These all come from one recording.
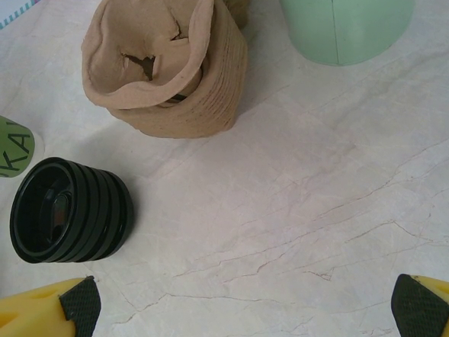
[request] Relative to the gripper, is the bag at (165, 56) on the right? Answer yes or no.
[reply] no
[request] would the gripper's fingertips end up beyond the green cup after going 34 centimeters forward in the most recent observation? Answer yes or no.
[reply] yes
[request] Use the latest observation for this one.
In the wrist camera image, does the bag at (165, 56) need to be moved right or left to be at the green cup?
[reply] left
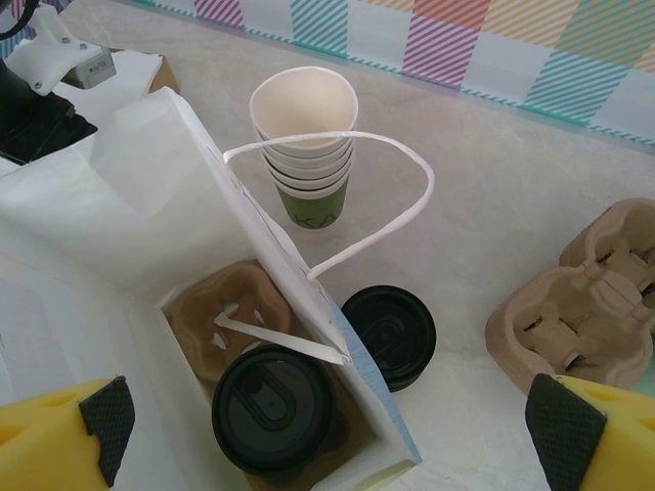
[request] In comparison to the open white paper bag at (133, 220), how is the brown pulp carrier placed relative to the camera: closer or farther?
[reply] farther
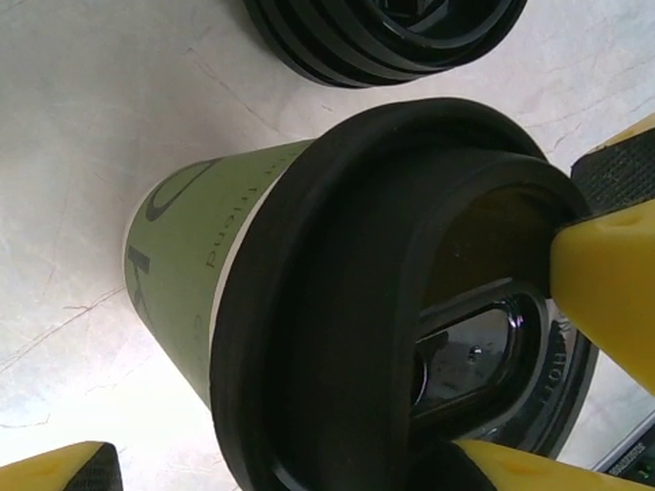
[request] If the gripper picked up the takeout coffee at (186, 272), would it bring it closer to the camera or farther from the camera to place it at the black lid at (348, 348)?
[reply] closer
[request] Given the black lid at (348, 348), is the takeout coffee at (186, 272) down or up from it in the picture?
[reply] up
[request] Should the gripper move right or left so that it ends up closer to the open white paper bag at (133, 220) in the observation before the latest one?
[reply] left
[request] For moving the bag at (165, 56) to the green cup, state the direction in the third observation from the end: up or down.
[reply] down
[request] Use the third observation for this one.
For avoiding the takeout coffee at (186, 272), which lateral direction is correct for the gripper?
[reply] right
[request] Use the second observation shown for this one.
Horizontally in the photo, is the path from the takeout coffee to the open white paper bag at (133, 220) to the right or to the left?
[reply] left
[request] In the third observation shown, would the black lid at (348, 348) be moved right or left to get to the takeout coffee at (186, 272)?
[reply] left
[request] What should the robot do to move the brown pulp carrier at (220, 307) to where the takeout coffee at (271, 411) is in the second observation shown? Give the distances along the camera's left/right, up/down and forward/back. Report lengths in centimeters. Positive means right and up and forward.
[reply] (7.3, -4.9, -14.9)
